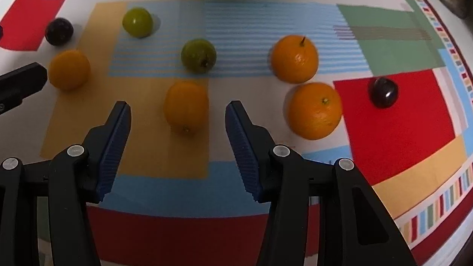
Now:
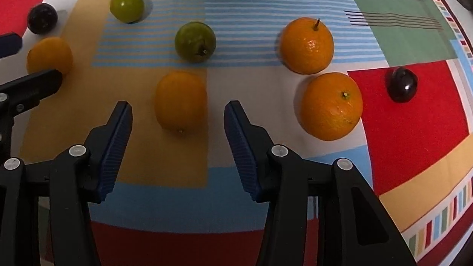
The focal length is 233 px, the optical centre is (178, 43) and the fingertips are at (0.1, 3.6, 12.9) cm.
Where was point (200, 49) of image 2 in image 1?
[202, 62]
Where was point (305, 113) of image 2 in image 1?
[292, 116]
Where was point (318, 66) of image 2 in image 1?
[304, 77]
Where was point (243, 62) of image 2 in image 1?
[239, 73]
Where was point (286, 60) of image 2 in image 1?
[276, 71]
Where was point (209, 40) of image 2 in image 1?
[211, 54]
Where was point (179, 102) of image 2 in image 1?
[185, 106]
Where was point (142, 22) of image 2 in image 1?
[151, 37]
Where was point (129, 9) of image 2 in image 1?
[140, 26]
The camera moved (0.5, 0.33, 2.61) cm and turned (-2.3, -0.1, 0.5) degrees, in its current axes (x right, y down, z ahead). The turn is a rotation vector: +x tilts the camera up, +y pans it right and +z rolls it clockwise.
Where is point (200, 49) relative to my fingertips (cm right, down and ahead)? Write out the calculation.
In image 1: (202, 62)
Lens distortion: small
Corrected for the turn = (202, 62) rotated by (2.3, 0.1, -0.5) degrees = (202, 52)
Parallax in y = 52 - 49 = 3 px, too small to triangulate
Depth: about 14.7 cm
Right of the camera = (x - centre x) * depth / focal length = (200 - 178) * 14.7 / 233 = 1.4 cm
Down from the camera = (y - centre y) * depth / focal length = (49 - 43) * 14.7 / 233 = 0.4 cm
From the fingertips = (right, down, depth) - fingertips = (1.4, 0.4, 14.7) - (0.1, 3.6, 12.9) = (1.3, -3.2, 1.8) cm
Is that point where the fingertips would close? no
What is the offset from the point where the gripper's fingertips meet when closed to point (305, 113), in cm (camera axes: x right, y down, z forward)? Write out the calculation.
In image 1: (292, 116)
Lens distortion: too large to triangulate
Depth: about 11.5 cm
Right of the camera: about 7.3 cm
Down from the camera: about 4.0 cm
From the fingertips = (right, down, depth) - fingertips = (7.3, 4.0, 11.5) - (0.1, 3.6, 12.9) = (7.2, 0.4, -1.4) cm
Is that point where the fingertips would close? no
